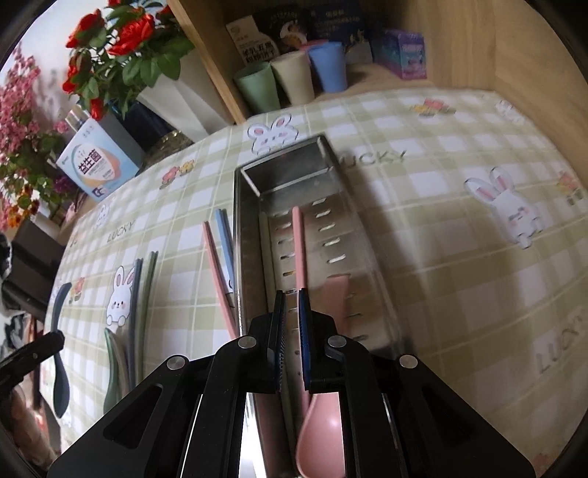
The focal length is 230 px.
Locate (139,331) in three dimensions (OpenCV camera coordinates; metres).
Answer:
(-0.171, 0.098, 0.202)

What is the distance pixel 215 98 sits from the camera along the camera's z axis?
348mm

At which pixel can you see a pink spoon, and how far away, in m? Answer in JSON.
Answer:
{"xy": [316, 434], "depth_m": 0.102}

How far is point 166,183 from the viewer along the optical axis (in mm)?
347

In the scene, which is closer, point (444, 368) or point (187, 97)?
point (444, 368)

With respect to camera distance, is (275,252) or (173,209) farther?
(173,209)

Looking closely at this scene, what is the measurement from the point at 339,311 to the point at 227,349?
9.1 cm

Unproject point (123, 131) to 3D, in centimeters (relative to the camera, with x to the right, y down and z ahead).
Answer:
(-46.6, -31.4, 44.8)

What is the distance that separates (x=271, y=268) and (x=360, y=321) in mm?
83

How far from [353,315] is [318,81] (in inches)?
17.41

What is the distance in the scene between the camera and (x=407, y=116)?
0.819ft

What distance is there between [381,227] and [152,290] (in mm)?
250

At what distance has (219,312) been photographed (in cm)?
18.5

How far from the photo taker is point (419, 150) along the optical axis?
8.27 inches

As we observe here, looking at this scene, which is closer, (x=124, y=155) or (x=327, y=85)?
(x=327, y=85)

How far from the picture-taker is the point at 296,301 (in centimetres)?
16.9

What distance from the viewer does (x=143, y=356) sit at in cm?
18.3

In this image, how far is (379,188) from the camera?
0.655 ft
